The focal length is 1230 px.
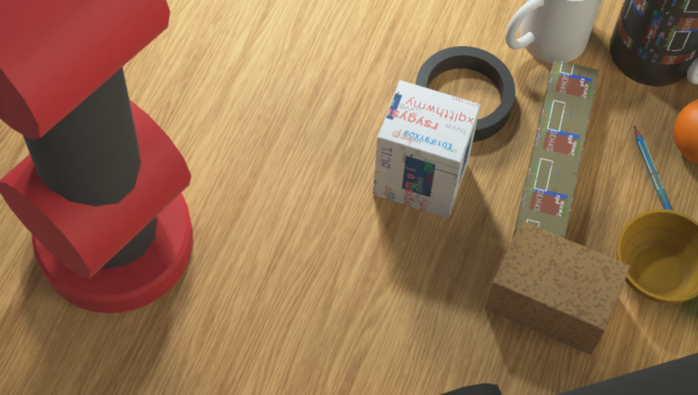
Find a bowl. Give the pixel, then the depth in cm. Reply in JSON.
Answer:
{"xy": [661, 255], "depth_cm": 114.9}

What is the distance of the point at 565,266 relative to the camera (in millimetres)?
1078

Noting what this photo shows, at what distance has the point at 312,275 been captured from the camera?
1.14m

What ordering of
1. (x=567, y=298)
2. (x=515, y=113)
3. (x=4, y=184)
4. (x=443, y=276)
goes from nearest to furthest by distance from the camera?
(x=4, y=184) < (x=567, y=298) < (x=443, y=276) < (x=515, y=113)

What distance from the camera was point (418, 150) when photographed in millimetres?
1074

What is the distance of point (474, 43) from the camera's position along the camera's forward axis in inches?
49.60

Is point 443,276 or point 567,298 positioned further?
point 443,276

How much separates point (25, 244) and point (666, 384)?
2.024ft

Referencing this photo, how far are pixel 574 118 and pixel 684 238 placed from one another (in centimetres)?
15.3

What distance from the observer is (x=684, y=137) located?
1.17 m

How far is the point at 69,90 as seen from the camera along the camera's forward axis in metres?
0.79

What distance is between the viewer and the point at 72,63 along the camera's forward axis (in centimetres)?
77.9

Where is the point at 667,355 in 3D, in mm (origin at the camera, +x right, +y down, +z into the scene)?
(287, 142, 1107)

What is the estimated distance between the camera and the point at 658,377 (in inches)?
31.97

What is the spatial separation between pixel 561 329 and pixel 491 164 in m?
0.19

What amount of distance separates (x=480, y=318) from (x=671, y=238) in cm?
19.7

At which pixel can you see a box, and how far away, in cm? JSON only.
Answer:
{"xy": [556, 287], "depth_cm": 106.8}

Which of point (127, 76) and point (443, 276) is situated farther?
point (127, 76)

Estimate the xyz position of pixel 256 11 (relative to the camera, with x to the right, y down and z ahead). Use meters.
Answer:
(-0.096, -0.192, 1.272)
